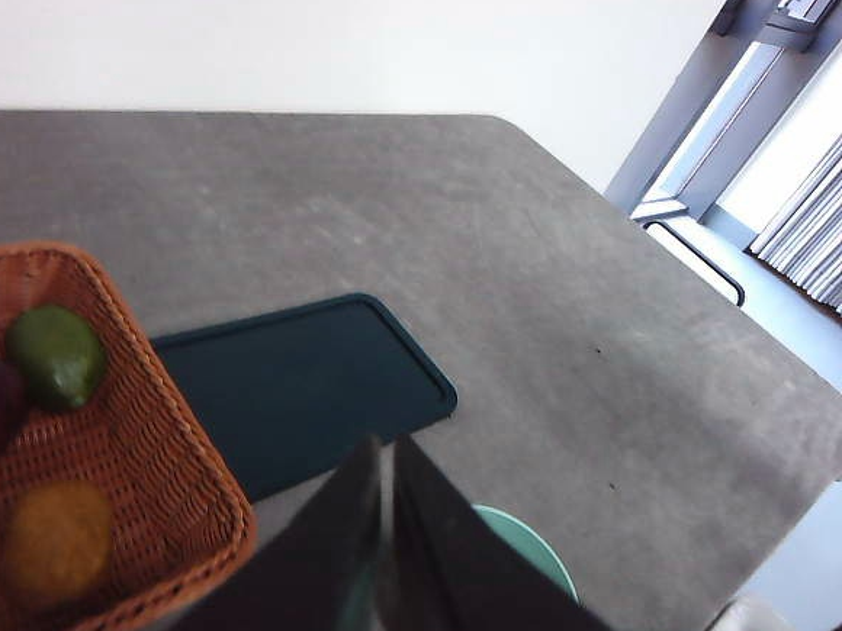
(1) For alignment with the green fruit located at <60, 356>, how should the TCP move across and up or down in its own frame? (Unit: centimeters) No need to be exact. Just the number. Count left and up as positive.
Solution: [+21, -12]
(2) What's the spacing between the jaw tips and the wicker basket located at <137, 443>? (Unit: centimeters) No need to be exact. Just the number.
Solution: 36
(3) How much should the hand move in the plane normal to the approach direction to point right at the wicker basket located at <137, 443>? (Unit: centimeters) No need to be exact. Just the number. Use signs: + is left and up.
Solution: [+17, -17]
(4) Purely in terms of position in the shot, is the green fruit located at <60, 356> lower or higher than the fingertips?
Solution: higher
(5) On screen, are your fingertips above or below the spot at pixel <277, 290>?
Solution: below
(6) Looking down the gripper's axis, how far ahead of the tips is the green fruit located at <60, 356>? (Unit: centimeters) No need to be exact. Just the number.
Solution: 28
